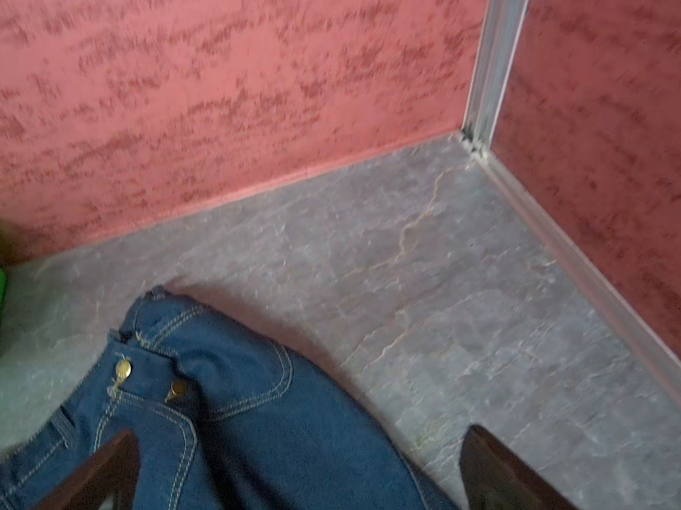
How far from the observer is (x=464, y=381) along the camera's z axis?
328 millimetres

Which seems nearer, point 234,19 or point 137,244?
point 234,19

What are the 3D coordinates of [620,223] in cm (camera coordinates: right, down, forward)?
(28.9, -3.1, 39.4)

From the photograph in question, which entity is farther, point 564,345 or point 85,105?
point 85,105

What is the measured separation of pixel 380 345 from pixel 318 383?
0.077m

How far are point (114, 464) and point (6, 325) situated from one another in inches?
21.29

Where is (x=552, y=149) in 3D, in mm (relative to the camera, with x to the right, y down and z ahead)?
(259, -124, 457)

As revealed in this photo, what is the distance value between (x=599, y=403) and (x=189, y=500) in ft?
1.127

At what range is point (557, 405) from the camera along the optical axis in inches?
12.25

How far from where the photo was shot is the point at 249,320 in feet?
1.263

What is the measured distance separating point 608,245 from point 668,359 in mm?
117

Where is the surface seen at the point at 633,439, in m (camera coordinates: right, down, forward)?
(0.226, 0.136, 0.294)

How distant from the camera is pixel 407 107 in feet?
1.697

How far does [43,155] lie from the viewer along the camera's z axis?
397 mm

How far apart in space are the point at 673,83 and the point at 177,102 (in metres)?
0.493

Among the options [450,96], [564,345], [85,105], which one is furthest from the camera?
[450,96]

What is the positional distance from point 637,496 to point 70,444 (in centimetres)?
49.0

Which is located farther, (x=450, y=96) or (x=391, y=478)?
(x=450, y=96)

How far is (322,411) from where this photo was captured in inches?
12.07

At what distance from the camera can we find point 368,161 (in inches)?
20.58

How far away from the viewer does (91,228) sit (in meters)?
0.501

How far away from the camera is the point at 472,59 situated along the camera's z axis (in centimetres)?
49.5

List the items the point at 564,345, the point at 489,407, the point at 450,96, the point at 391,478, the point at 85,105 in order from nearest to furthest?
the point at 391,478 → the point at 489,407 → the point at 564,345 → the point at 85,105 → the point at 450,96
